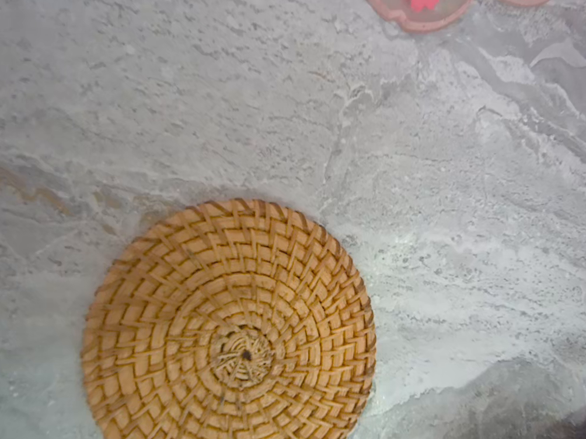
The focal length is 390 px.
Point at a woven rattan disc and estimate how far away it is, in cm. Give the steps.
Location: (230, 353)
Opposite edges: (82, 363), (375, 336)
Size in the image = sqrt((375 - 82)^2 + (363 - 336)^2) = 294 px
Actual size ≈ 10.7 cm
Distance from the camera = focal length * actual size / size in the image = 390 * 10.7 / 294 = 14.2 cm
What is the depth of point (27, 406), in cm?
13.3
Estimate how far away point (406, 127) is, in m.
0.173
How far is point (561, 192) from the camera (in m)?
0.201
